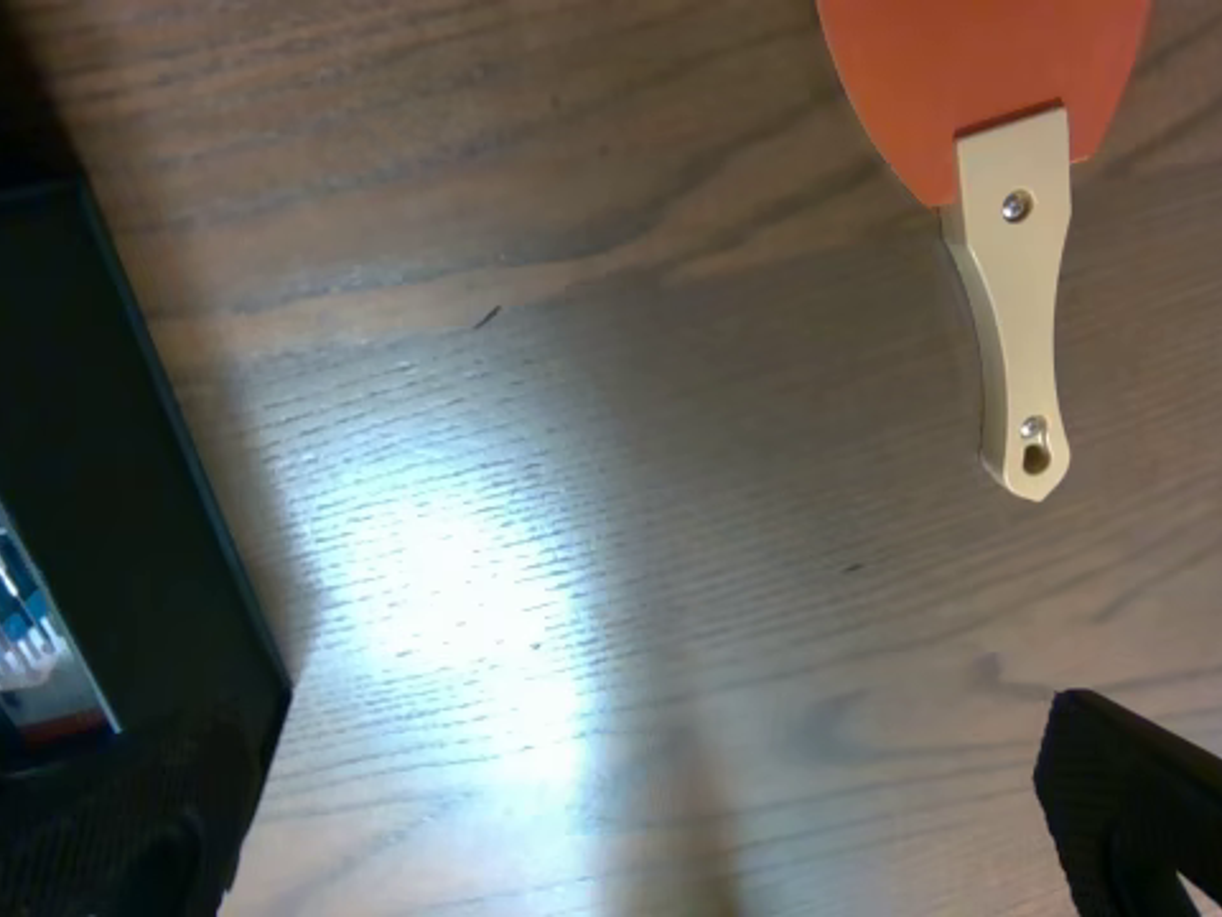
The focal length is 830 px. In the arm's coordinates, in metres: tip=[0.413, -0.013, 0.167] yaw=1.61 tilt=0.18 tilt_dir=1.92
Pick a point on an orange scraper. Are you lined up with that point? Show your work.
Orange scraper: pixel (983, 80)
Going straight down, the gripper lands at: (546, 359)
Gap right in the picture ~ 0.124 m
Gap up in the picture ~ 0.081 m
Picture right, in the arm's axes = (cos(yaw), sin(yaw)) = (cos(1.61), sin(1.61)) = (-0.039, 0.999)
Picture up, in the arm's axes = (-sin(yaw), cos(yaw)) = (-0.999, -0.039)
Move = gap right * picture right + gap up * picture up = 0.124 * (-0.039, 0.999) + 0.081 * (-0.999, -0.039) = (-0.086, 0.121) m
Target = tip + move = (0.413, -0.013) + (-0.086, 0.121) = (0.327, 0.108) m
Distance to move = sqrt((-0.086)**2 + 0.121**2) = 0.148 m
Lined up (within 0.02 m)? 0.148 >= 0.02, so no
